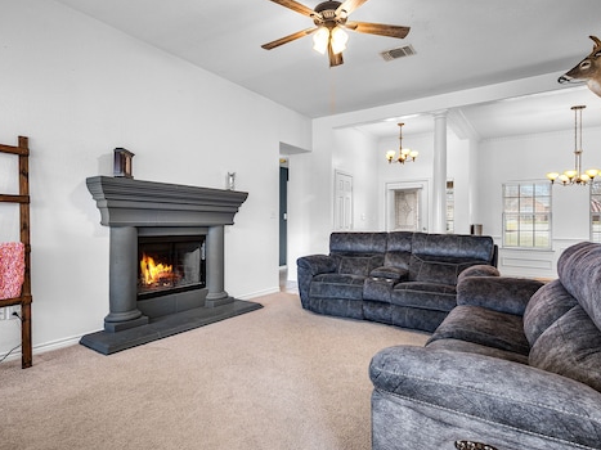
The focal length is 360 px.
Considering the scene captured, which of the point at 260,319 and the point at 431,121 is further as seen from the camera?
the point at 431,121

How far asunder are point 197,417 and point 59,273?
1924mm

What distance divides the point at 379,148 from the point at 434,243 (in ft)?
15.7

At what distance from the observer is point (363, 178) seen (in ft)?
25.7

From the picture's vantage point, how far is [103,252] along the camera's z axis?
3296mm

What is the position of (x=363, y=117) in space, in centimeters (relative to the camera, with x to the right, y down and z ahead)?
(104, -179, 602)

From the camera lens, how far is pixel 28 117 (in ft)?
9.21

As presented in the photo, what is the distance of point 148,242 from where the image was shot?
3.70 meters

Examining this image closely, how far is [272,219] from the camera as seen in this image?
5.38 m

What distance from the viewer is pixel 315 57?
4052 mm

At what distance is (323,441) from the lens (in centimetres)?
173

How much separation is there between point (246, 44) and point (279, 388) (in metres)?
3.32

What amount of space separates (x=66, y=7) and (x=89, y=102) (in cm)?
78

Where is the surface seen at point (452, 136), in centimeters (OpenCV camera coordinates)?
(308, -179, 739)

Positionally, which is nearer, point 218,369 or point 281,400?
point 281,400

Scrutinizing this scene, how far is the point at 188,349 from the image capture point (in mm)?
2958

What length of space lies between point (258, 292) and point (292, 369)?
8.48 feet

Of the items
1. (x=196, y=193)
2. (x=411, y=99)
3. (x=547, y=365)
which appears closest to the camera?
(x=547, y=365)

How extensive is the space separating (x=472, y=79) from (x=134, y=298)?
4.81m

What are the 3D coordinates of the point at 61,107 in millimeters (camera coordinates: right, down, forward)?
(-2054, -1006, 3006)

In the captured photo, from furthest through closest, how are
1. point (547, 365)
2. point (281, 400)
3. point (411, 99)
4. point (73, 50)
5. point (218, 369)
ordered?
point (411, 99), point (73, 50), point (218, 369), point (281, 400), point (547, 365)

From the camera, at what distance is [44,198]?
2.89m
